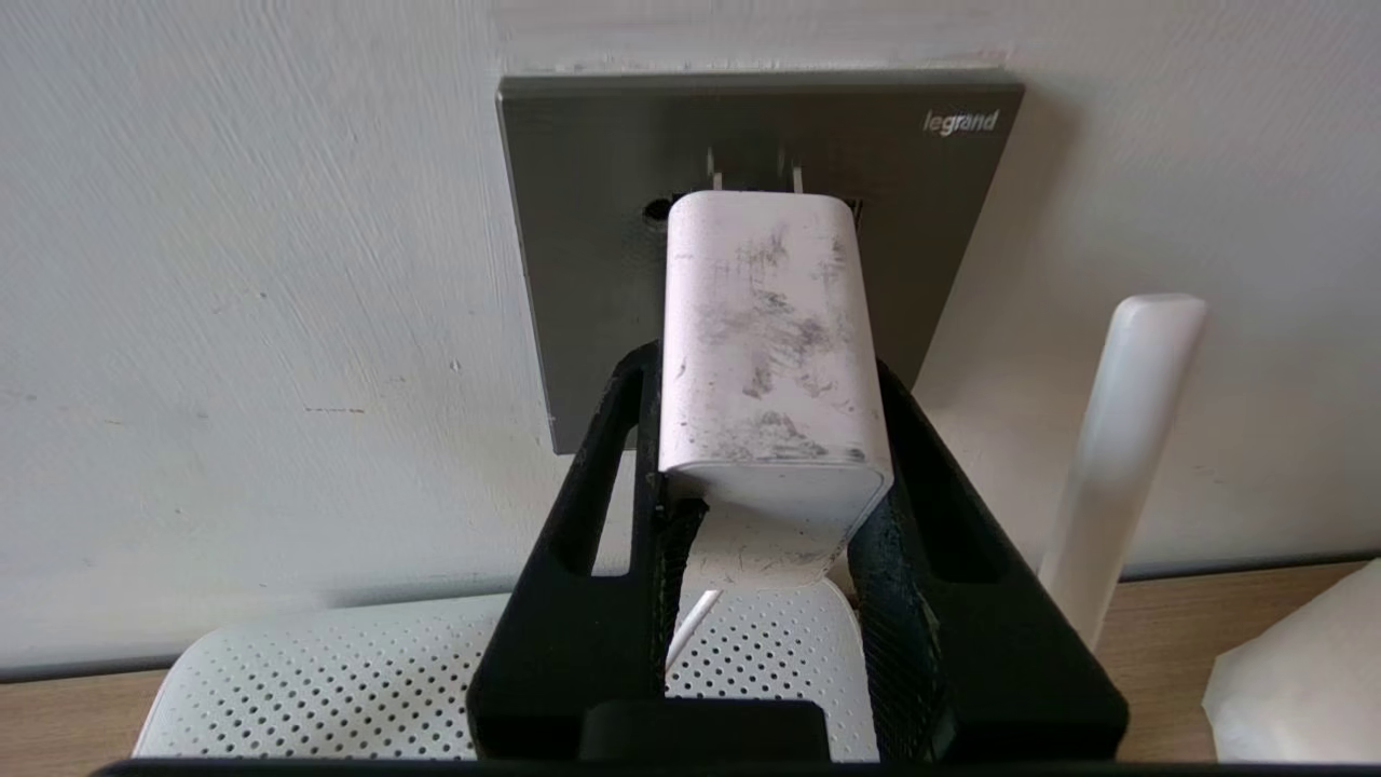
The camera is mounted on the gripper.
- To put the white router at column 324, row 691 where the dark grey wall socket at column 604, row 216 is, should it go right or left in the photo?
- Right.
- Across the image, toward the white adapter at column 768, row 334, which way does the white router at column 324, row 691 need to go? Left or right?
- Right.
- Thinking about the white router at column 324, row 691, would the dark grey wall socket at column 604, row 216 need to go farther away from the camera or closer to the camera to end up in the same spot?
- Farther.
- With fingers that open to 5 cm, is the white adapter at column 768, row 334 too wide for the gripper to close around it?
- No.
